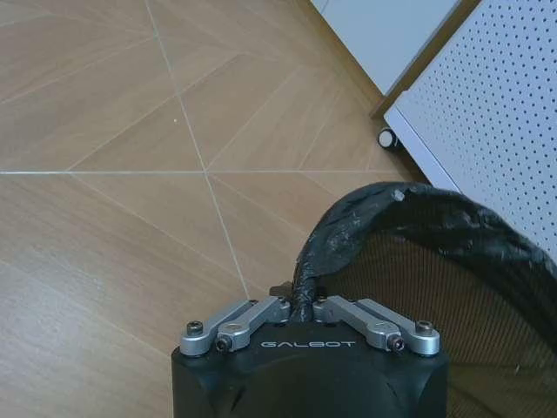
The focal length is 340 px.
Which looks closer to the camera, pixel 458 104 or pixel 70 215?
pixel 70 215

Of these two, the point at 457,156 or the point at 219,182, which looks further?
the point at 457,156

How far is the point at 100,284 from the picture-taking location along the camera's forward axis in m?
0.41

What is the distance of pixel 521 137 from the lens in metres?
0.62

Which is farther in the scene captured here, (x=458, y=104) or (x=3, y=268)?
(x=458, y=104)

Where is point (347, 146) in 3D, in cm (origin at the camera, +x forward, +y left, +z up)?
(82.1, -16.3, 16.1)

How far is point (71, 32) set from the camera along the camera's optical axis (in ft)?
2.10

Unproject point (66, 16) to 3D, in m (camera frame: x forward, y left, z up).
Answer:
(0.660, 0.414, 0.383)

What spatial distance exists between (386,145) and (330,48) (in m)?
0.46

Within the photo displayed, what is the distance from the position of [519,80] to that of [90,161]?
74.6 centimetres

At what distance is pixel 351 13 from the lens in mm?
973

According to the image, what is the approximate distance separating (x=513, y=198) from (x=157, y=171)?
0.64 meters

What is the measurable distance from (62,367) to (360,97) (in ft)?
3.08

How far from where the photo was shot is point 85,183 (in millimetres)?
472

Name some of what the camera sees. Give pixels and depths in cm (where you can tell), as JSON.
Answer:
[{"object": "trash bin", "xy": [435, 260]}, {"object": "floor", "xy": [131, 174], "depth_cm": 51.3}]

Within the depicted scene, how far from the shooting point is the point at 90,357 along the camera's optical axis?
359 millimetres

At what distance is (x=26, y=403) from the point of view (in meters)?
0.32

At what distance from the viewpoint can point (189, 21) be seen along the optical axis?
84.2 centimetres
